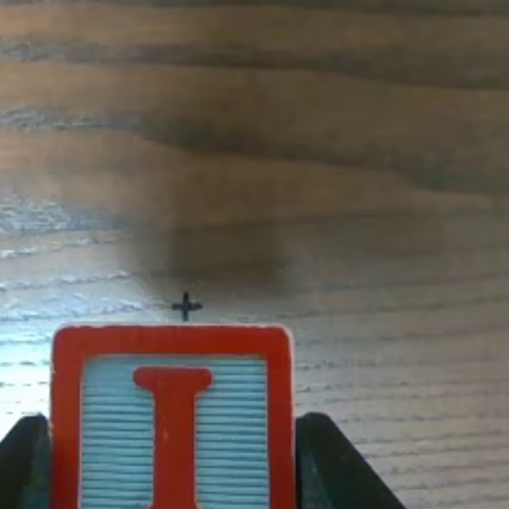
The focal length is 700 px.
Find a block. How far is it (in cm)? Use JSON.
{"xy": [175, 501], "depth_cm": 8.1}
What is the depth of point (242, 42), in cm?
13.8
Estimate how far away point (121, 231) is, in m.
0.144
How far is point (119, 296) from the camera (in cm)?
14.5
